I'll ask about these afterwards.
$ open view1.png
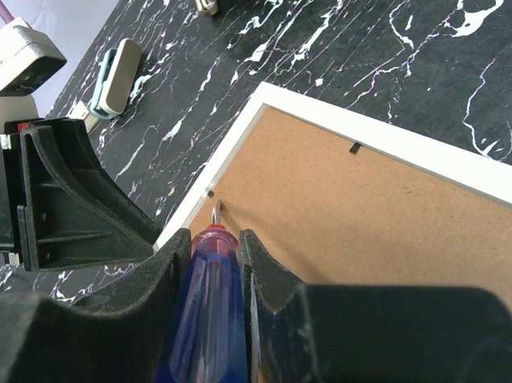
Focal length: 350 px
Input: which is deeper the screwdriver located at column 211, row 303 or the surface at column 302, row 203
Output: The surface at column 302, row 203.
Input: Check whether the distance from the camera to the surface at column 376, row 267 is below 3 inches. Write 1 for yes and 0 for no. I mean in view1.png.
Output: 0
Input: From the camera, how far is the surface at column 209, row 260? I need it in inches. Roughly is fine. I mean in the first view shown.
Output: 5 inches.
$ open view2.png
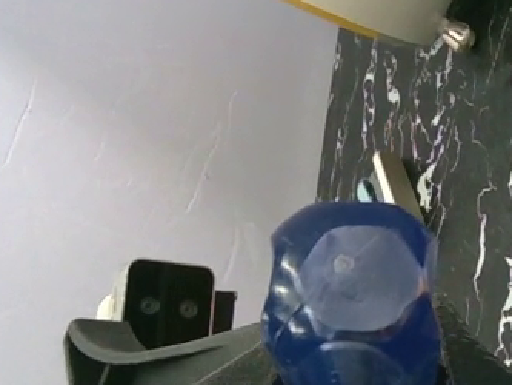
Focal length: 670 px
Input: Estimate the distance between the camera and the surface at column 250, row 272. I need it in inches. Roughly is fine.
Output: 32 inches.
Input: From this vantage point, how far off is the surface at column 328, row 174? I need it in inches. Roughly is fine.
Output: 32 inches.
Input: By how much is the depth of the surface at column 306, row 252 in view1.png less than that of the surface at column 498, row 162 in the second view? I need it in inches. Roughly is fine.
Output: 11 inches.
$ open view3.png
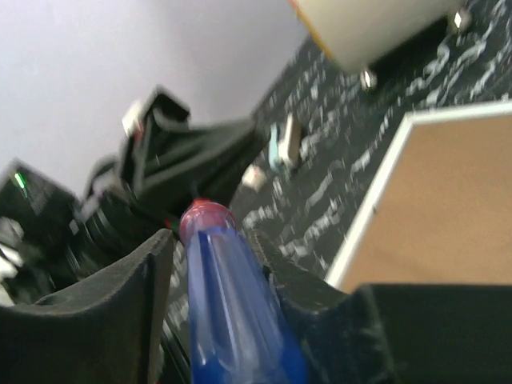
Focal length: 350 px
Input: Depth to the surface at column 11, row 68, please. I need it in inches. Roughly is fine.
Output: 23 inches.
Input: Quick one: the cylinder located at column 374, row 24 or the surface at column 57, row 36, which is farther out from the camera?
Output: The surface at column 57, row 36.
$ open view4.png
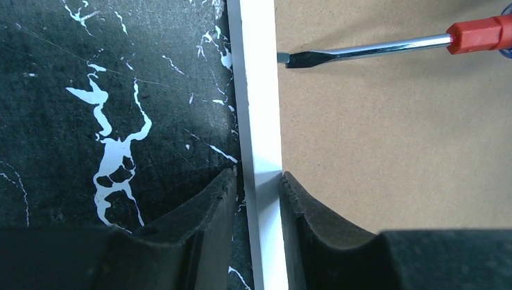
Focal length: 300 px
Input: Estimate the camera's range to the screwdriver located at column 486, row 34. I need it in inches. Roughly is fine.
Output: 5 inches.
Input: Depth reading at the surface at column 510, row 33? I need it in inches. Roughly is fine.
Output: 5 inches.
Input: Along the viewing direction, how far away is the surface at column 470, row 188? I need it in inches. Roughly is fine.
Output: 9 inches.
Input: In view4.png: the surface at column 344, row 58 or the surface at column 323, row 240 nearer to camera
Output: The surface at column 323, row 240.
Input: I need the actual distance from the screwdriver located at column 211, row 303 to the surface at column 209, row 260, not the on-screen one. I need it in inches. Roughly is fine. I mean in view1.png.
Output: 1 inch.
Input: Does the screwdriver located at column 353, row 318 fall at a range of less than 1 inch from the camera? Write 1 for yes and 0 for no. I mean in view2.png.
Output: 0
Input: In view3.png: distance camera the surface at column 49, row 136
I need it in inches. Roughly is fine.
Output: 25 inches.
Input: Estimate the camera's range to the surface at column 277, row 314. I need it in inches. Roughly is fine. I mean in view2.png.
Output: 4 inches.
